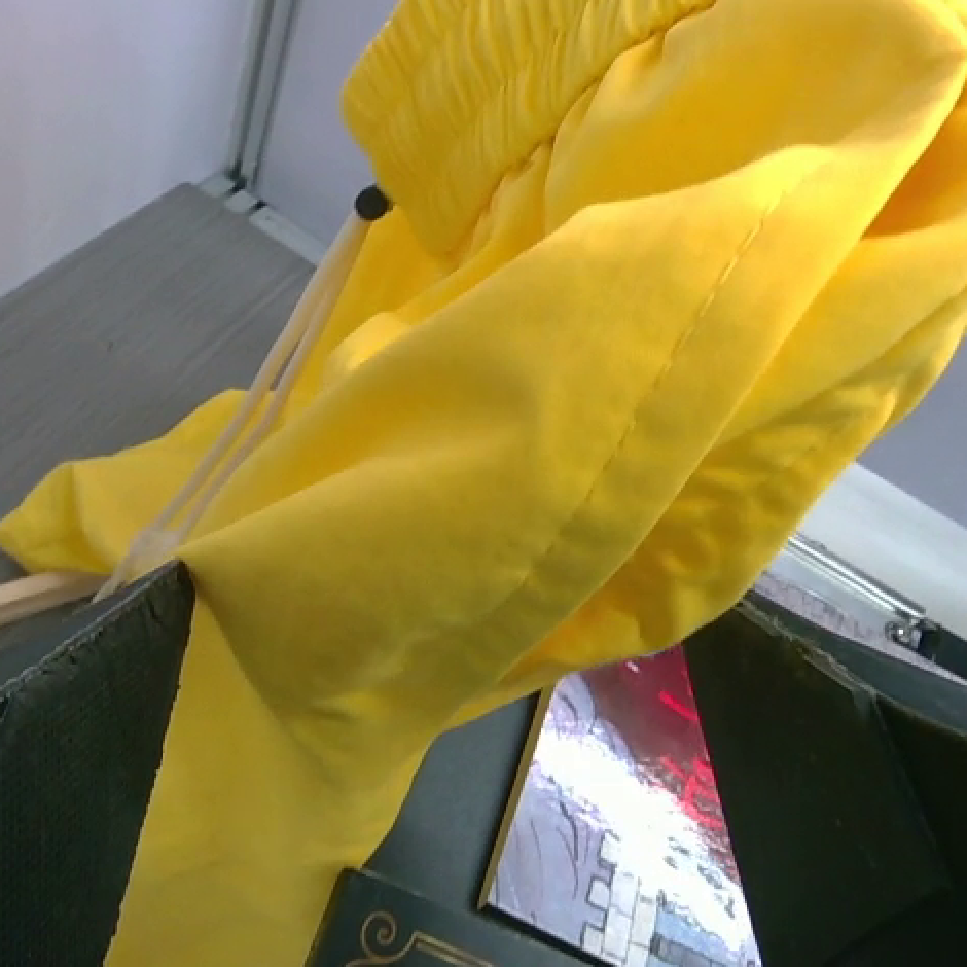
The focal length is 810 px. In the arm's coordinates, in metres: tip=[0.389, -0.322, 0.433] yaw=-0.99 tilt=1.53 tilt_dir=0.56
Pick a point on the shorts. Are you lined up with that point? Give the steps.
Shorts: at (624, 389)
Going straight down, the gripper lands at: (442, 576)
Error right in the image ≈ -0.001 m
Error up in the image ≈ -0.012 m (measured parallel to the ground, though from here the point appears above the landing spot)
Image right, in the arm's axes = (cos(yaw), sin(yaw)) = (cos(-0.99), sin(-0.99)) = (0.549, -0.836)
Image up, in the arm's axes = (-sin(yaw), cos(yaw)) = (0.836, 0.549)
Move = error right × image right + error up × image up = -0.001 × (0.549, -0.836) + (-0.012) × (0.836, 0.549) = (-0.011, -0.006) m
Target = tip + move = (0.389, -0.322) + (-0.011, -0.006) = (0.378, -0.328) m
Length of the move = √((-0.011)² + (-0.006)²) = 0.013 m
Lined up (within 0.02 m)? 0.013 < 0.02, so yes
